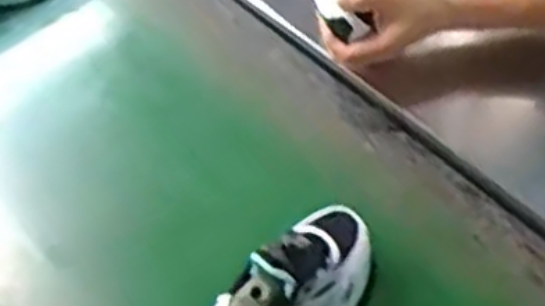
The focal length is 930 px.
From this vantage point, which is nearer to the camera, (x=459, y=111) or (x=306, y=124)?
(x=306, y=124)

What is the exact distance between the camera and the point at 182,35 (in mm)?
1122

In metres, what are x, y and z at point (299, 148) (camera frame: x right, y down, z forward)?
(0.031, -0.006, 1.081)

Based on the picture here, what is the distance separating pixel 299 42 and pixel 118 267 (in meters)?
0.34

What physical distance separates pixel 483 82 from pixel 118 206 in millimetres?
448

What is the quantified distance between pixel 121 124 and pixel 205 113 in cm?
10.5

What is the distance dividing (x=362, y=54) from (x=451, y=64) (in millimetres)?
112

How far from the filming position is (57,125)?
1116 millimetres

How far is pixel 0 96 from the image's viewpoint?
112.9 centimetres

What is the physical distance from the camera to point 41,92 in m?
1.13

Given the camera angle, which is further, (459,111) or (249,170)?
(459,111)

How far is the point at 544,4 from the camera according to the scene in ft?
3.50

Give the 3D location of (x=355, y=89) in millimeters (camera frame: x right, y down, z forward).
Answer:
(92, -71, 1049)

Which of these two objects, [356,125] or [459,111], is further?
[459,111]

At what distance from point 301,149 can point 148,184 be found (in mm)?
191

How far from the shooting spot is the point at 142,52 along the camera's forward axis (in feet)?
3.69

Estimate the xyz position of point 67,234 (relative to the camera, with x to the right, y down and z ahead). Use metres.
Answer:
(-0.248, 0.098, 1.105)

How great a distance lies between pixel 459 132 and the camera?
48.27 inches

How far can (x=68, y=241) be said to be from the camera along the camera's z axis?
110.5 centimetres

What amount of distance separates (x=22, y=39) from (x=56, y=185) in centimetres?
18.7

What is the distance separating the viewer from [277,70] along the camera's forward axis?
1082mm
